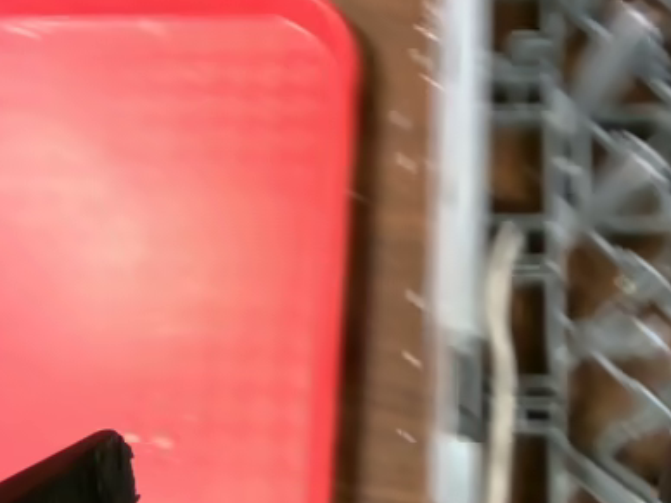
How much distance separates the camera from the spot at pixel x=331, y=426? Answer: It's about 0.255 m away.
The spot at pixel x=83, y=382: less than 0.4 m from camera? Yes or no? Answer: Yes.
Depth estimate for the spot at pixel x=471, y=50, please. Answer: The depth is 0.176 m.
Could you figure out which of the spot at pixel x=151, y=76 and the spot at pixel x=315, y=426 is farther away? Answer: It's the spot at pixel x=151, y=76.
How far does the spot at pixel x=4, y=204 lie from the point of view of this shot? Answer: 0.310 m, roughly.
